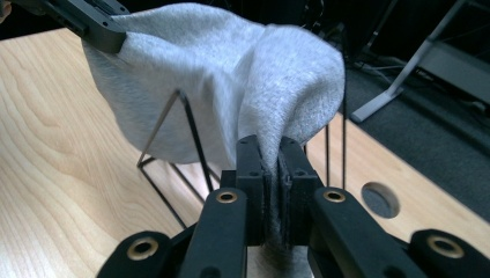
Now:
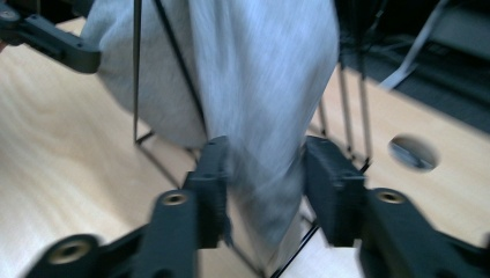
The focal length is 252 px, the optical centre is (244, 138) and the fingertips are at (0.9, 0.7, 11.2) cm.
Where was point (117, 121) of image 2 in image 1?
[120, 141]
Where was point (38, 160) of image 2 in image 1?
[44, 175]
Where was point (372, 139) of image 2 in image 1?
[348, 181]
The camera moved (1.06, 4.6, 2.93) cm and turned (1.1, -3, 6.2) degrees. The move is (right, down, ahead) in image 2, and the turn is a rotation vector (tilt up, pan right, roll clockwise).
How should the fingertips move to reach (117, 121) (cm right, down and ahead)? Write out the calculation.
Same point in image 1: (120, 141)
Lens distortion: small
Without the rotation = (120, 141) rotated by (-1.1, 3, -6.2) degrees = (137, 158)
Shift in y = 158 - 121 = 37 px
Pixels from centre = 158 - 138 = 20 px
Depth = (focal length * move down - pixels from centre * move ahead) / shift = (252 * 4.6 - 20 * 2.93) / 37 = (1159.2 - 58.6) / 37 = 1100.6 / 37 = 29.7 cm
Right of the camera: about -15.1 cm
Down from the camera: about -2.1 cm
From the fingertips = (right, down, depth) - fingertips = (-15.1, -2.1, 29.7) - (0.9, 0.7, 11.2) = (-16.0, -2.8, 18.5) cm
Between the fingers? no
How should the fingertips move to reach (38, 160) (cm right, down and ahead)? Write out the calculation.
Same point in image 1: (44, 175)
Lens distortion: small
Without the rotation = (44, 175) rotated by (-1.1, 3, -6.2) degrees = (69, 198)
Shift in y = 198 - 160 = 38 px
Pixels from centre = 198 - 138 = 60 px
Depth = (focal length * move down - pixels from centre * move ahead) / shift = (252 * 4.6 - 60 * 2.93) / 38 = (1159.2 - 175.8) / 38 = 983.4 / 38 = 25.9 cm
Right of the camera: about -21.4 cm
Down from the camera: about 2.2 cm
From the fingertips = (right, down, depth) - fingertips = (-21.4, 2.2, 25.9) - (0.9, 0.7, 11.2) = (-22.3, 1.5, 14.7) cm
Between the fingers? no
